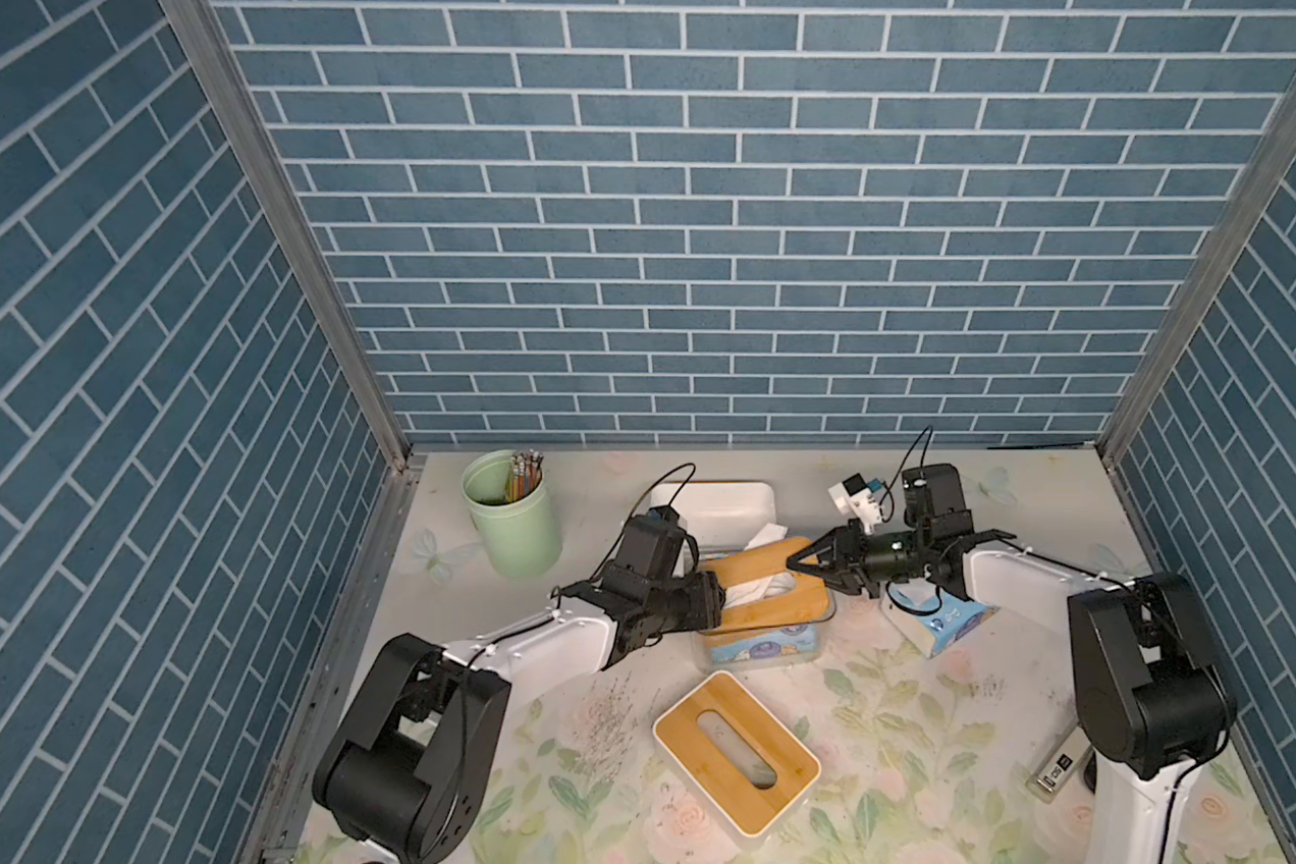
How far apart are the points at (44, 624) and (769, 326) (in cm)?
85.6
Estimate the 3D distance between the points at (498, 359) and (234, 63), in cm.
44.6
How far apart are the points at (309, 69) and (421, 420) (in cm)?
52.1
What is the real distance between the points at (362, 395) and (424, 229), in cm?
30.9
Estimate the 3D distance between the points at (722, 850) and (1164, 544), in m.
0.82
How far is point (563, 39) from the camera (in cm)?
80.2
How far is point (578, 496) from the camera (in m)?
1.17
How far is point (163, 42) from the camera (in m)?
0.76
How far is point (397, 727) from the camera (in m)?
0.54
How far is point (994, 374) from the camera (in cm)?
116.5
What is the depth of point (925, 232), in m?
0.97
